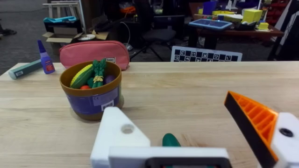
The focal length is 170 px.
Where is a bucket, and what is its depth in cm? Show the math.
Position in the image: (92, 97)
Endpoints: (68, 101), (121, 76)
Size in the image = √((121 - 68)² + (101 - 76)²) = 59 px
Physical size ≈ 12.8 cm
Depth = focal length · physical size / size in the image = 170 · 12.8 / 59 = 36.9 cm
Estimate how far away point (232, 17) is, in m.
1.555
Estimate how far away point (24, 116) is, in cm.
41.8
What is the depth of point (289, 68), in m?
0.625
